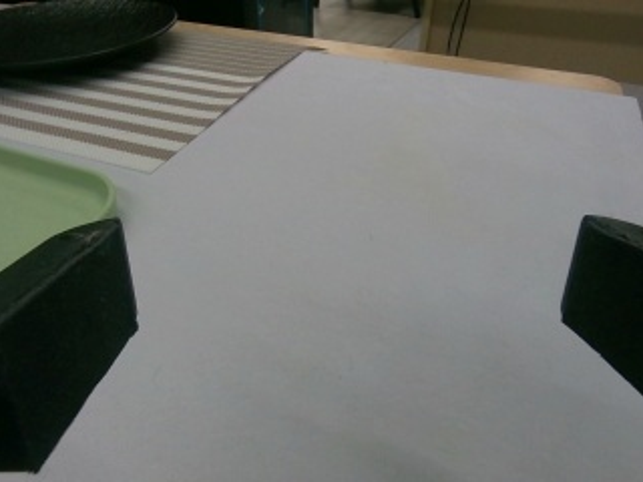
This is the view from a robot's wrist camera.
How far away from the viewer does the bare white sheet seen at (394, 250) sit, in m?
0.204 m.

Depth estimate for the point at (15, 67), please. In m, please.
0.330 m.

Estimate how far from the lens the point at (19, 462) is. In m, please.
0.062 m.

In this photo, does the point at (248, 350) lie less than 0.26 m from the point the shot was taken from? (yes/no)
Yes.

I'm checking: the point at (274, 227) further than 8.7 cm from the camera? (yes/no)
Yes.

